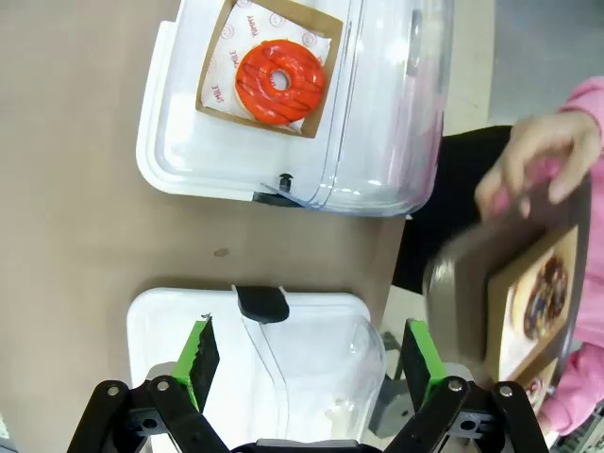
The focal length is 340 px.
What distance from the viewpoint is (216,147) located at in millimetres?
352

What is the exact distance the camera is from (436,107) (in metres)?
0.22

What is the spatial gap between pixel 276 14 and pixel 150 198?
0.817 feet

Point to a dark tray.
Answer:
[458,284]

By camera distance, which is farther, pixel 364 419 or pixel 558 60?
pixel 558 60

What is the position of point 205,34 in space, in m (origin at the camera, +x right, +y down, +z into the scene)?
(-0.106, -0.217, 0.317)

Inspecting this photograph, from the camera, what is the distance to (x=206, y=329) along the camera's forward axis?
5.48 inches

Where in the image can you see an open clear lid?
(311, 359)

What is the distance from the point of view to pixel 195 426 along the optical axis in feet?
0.27

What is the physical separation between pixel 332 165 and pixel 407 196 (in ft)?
0.21

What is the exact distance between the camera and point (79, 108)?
0.30 m

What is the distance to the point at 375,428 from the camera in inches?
50.85

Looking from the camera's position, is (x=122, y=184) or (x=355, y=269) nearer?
(x=122, y=184)

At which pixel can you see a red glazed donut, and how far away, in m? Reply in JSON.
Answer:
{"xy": [280, 81], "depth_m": 0.335}

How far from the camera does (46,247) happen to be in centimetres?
31.9

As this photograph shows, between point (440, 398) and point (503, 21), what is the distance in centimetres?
220.3

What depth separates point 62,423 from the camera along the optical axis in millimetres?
365

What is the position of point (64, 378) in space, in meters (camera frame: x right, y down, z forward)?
(-0.323, 0.196, 0.355)

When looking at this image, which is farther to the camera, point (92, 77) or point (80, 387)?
point (80, 387)
